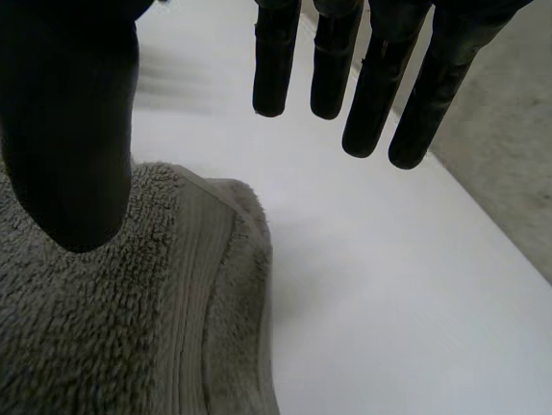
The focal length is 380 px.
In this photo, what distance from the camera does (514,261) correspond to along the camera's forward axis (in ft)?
1.773

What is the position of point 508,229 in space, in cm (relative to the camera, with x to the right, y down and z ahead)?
(35.6, 3.4, 58.2)

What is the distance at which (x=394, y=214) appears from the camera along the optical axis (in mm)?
473

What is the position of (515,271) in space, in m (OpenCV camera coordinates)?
(0.332, 0.088, 0.525)

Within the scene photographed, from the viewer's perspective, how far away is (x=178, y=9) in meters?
0.568

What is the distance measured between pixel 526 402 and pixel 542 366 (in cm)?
7.8

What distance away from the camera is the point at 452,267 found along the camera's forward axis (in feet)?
1.498

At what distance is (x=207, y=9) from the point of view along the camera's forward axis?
2.002ft

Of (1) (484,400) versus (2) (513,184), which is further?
(2) (513,184)

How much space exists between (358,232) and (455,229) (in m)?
0.187

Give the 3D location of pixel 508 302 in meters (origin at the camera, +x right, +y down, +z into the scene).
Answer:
(0.283, 0.116, 0.462)

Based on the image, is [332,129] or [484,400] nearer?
[484,400]

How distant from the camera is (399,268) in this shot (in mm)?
409

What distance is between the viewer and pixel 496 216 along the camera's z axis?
23.29 inches

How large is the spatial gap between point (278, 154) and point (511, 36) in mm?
402

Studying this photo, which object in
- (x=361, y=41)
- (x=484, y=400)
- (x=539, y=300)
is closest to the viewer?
(x=484, y=400)

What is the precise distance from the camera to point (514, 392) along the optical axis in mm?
355

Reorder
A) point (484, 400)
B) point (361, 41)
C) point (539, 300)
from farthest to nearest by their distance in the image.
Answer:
1. point (361, 41)
2. point (539, 300)
3. point (484, 400)

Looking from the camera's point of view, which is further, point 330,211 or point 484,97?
point 484,97

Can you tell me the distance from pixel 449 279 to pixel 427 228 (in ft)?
0.248

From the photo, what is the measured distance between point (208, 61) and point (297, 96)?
0.135 m

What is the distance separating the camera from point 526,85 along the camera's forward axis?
1.788 feet

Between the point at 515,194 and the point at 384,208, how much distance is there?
0.818ft
